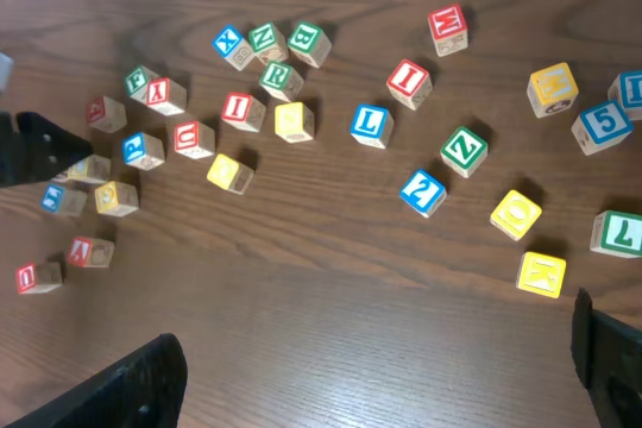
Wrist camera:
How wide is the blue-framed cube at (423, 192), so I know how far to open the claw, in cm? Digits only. 3
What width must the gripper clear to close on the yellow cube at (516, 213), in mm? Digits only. 30
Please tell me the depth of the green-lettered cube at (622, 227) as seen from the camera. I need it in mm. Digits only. 289
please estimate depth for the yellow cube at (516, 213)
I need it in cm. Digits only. 31
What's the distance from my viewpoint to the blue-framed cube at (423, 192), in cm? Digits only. 34
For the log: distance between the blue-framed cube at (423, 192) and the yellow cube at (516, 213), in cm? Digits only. 8
